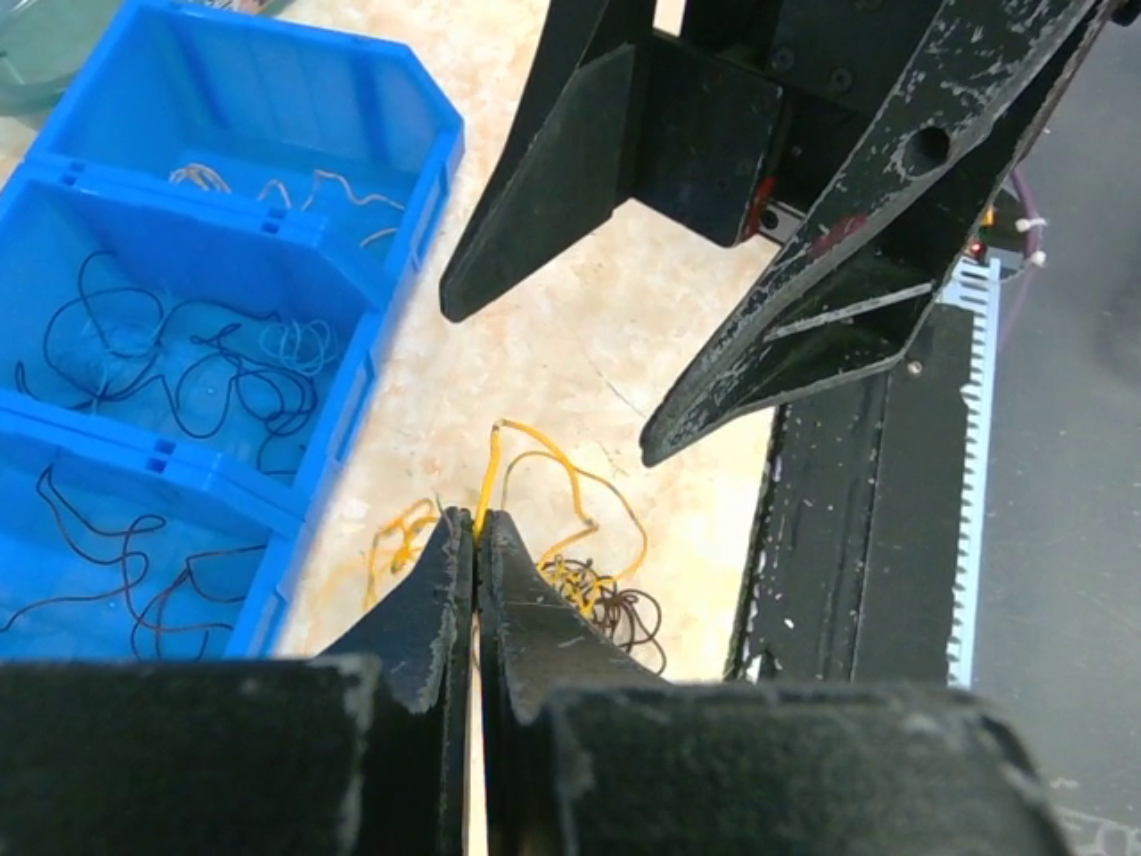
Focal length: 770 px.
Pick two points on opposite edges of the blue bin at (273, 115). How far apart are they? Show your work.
Real span ≈ 24.7 cm
Opposite edges: (91, 59), (448, 184)
Span in pixels = √((448 − 91)² + (184 − 59)²) = 378 px
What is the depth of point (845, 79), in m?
0.174
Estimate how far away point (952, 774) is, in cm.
3.1
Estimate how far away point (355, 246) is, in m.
0.464
